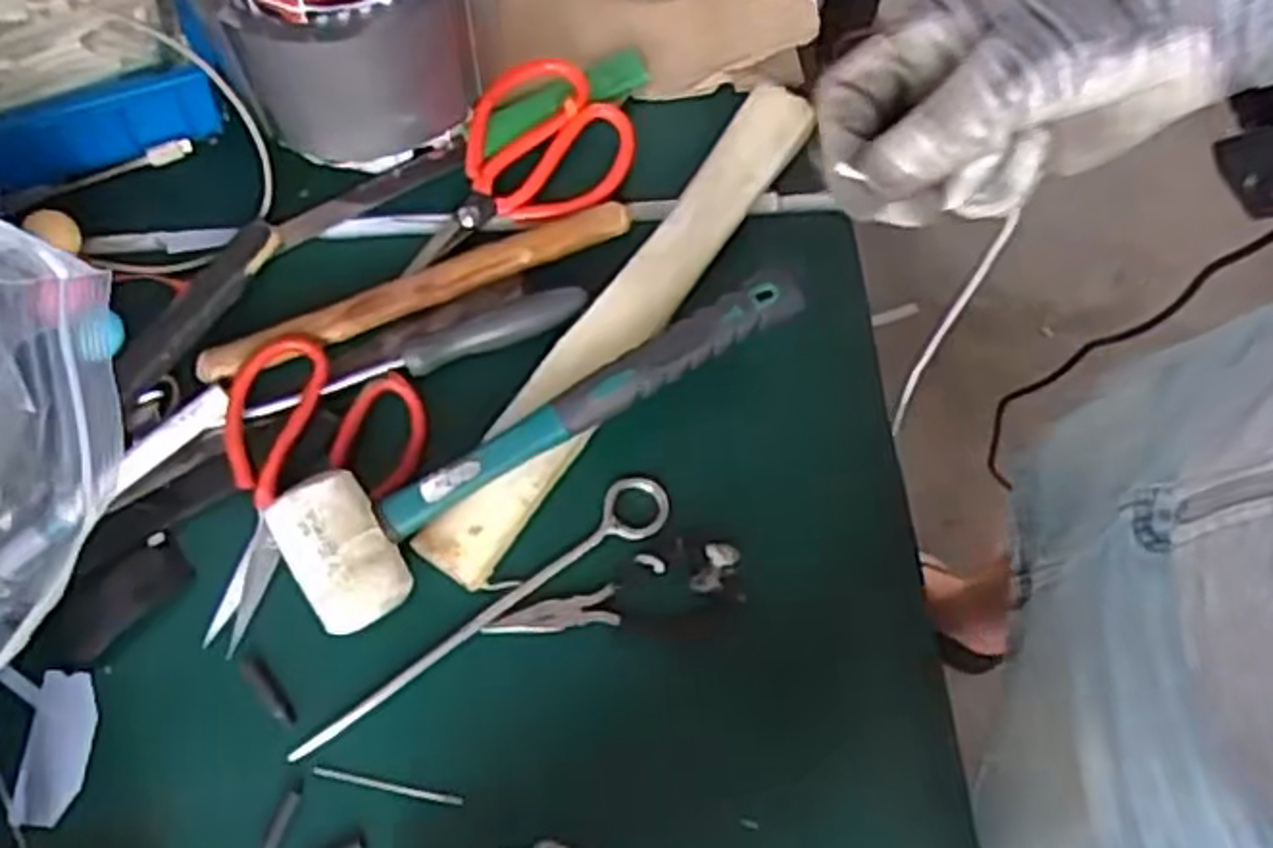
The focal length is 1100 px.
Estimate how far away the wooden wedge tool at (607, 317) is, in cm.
59.9
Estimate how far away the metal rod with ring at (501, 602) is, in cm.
55.8
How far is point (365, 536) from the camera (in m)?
0.530
